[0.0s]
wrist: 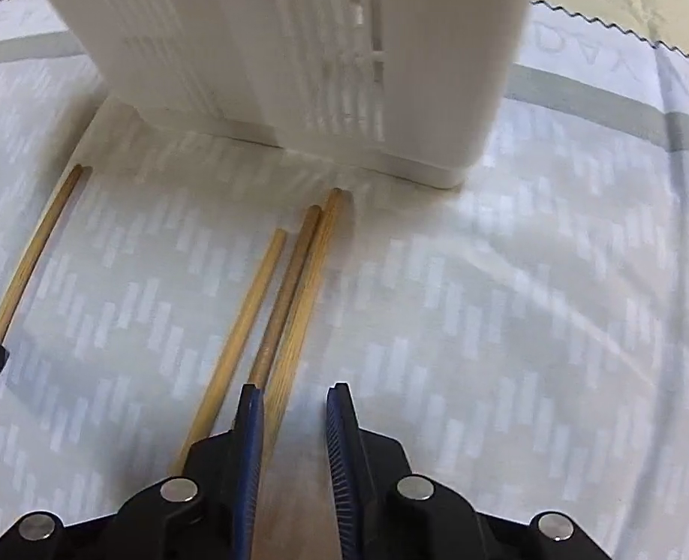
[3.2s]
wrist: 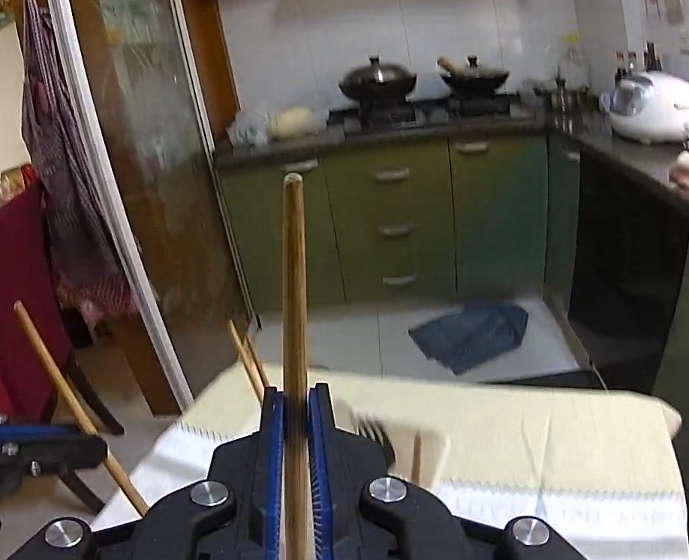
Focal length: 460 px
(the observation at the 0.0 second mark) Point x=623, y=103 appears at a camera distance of 16cm.
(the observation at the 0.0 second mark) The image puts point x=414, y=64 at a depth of 10cm.
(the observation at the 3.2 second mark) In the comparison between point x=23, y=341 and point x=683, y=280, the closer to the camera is point x=683, y=280.
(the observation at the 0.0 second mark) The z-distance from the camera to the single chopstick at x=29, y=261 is 15cm.
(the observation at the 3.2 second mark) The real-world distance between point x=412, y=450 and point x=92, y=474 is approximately 150cm.
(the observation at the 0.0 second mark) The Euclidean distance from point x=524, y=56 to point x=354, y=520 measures 19cm.
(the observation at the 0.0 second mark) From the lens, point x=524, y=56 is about 17cm away.
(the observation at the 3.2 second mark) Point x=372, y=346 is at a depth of 187cm.
